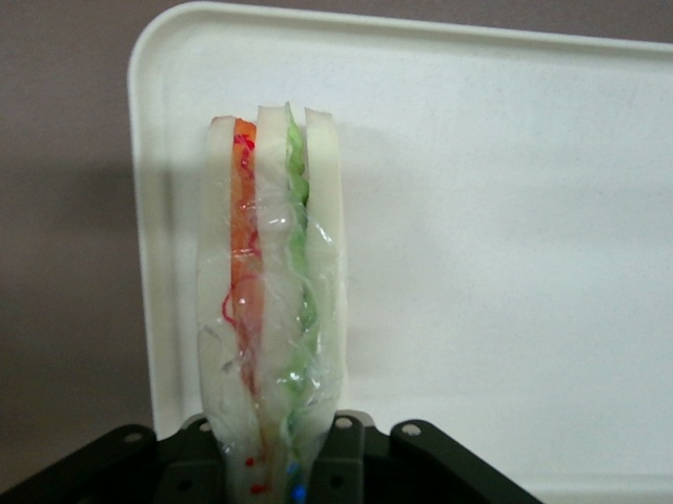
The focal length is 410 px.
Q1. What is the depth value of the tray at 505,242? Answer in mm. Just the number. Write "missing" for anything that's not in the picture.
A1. 213

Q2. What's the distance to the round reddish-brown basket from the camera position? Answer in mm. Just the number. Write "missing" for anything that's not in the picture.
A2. missing

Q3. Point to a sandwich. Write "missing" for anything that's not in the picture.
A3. 274,306

